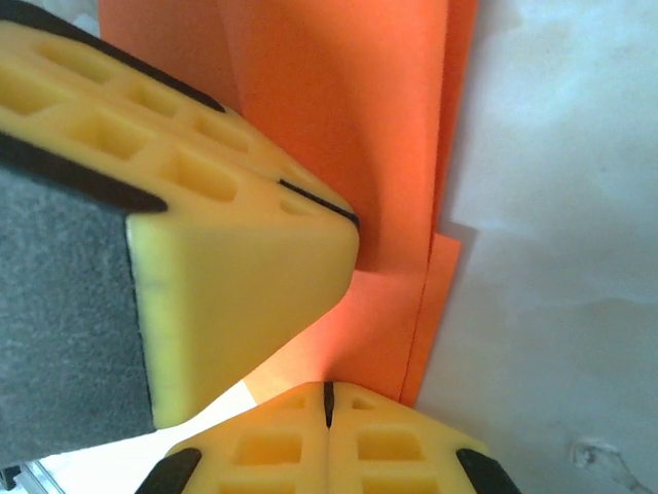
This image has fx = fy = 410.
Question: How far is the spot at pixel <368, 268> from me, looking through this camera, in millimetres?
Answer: Around 77 mm

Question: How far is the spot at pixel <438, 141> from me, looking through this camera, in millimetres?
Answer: Around 63 mm

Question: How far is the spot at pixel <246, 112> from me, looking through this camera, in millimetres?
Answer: Around 84 mm

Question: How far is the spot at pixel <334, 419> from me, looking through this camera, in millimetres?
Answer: Around 73 mm

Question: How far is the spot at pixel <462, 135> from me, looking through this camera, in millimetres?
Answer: Around 62 mm

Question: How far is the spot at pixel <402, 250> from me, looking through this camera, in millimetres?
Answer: Around 72 mm

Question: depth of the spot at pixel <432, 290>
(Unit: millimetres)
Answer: Around 72 mm

